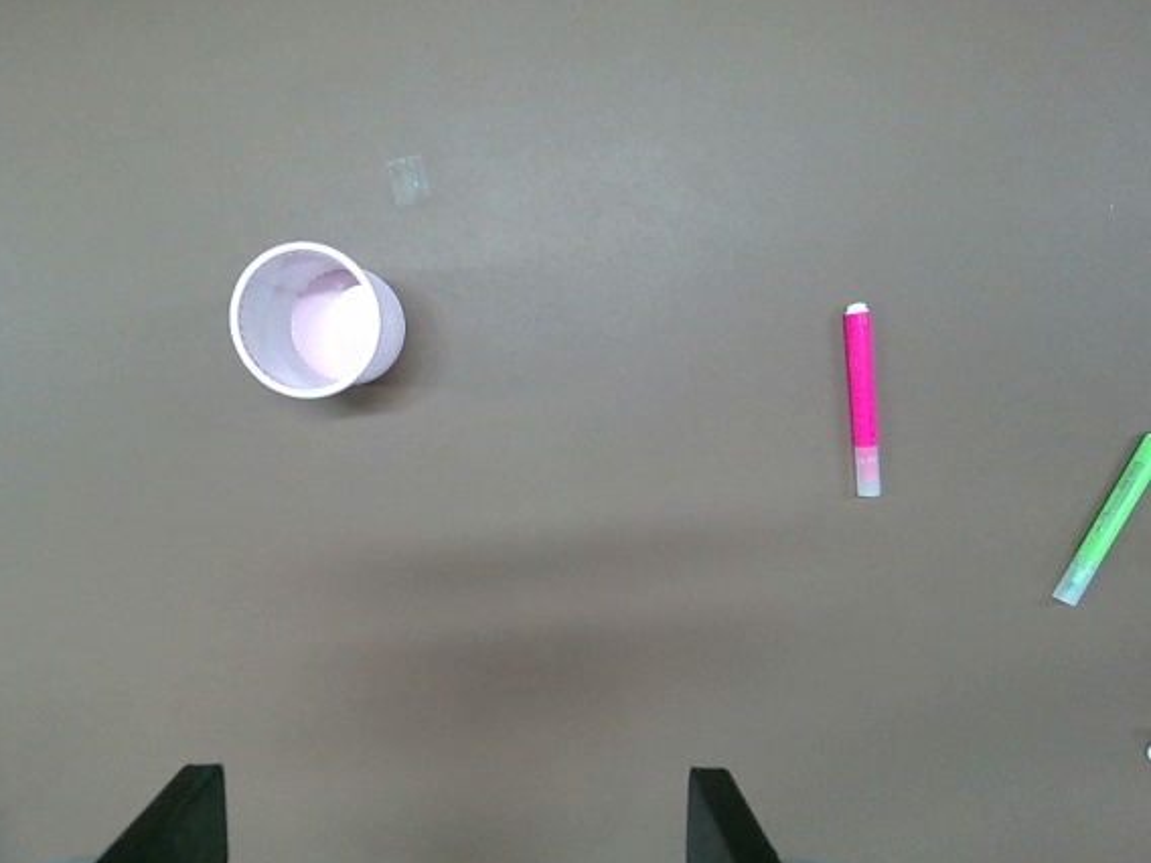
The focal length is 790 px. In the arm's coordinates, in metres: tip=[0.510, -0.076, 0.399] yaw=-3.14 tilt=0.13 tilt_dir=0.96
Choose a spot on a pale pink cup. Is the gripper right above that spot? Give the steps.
Pale pink cup: pixel (315, 321)
Going straight down, the gripper lands at: (535, 467)
Offset right in the picture ~ -0.154 m
Offset up in the picture ~ 0.106 m
Picture right, in the arm's axes = (cos(yaw), sin(yaw)) = (cos(-3.14), sin(-3.14)) = (-1.000, -0.002)
Picture up, in the arm's axes = (-sin(yaw), cos(yaw)) = (0.002, -1.000)
Move = offset right * picture right + offset up * picture up = -0.154 * (-1.000, -0.002) + 0.106 * (0.002, -1.000) = (0.154, -0.106) m
Target = tip + move = (0.510, -0.076) + (0.154, -0.106) = (0.664, -0.182) m
Length of the move = sqrt(0.154**2 + (-0.106)**2) = 0.187 m
Lined up (within 0.02 m)? 0.187 >= 0.02, so no
